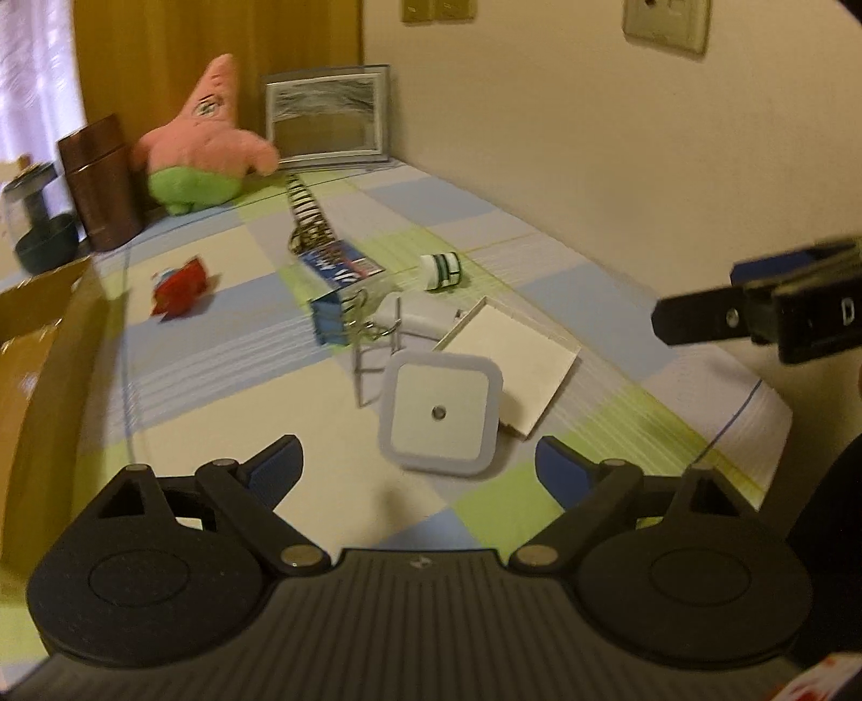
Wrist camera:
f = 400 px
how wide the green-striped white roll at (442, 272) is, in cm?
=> About 3.5 centimeters, judging by the image.
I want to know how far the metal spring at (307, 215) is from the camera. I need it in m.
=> I'd say 0.347 meters.
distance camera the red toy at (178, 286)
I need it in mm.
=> 317 millimeters or so.
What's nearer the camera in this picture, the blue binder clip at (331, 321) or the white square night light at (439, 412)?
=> The white square night light sits closer.
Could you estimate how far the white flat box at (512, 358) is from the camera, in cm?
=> Its depth is about 28.1 centimeters.
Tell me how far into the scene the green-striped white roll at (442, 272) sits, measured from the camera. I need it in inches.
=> It's about 13.5 inches away.
